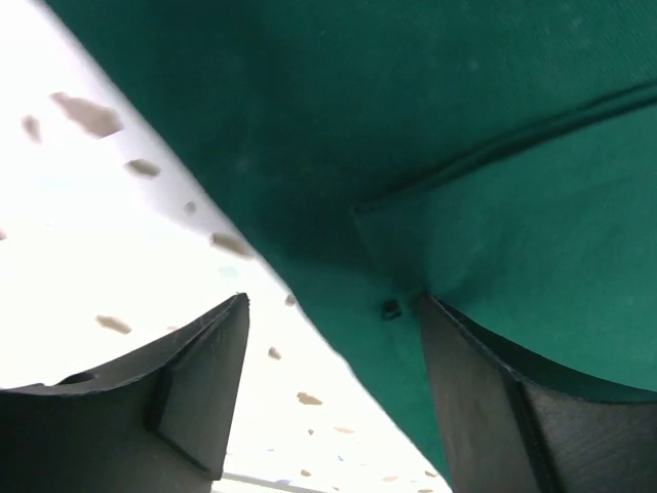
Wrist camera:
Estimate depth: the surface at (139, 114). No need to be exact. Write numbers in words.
twelve centimetres

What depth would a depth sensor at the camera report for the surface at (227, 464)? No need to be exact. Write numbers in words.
thirty-two centimetres

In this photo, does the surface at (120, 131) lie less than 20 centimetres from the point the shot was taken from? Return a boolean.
true

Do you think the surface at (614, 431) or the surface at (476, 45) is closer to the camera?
the surface at (614, 431)

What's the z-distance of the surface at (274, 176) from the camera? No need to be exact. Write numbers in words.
thirteen centimetres

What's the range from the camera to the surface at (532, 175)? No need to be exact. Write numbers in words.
twelve centimetres

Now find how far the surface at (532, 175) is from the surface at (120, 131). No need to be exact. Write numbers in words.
thirteen centimetres

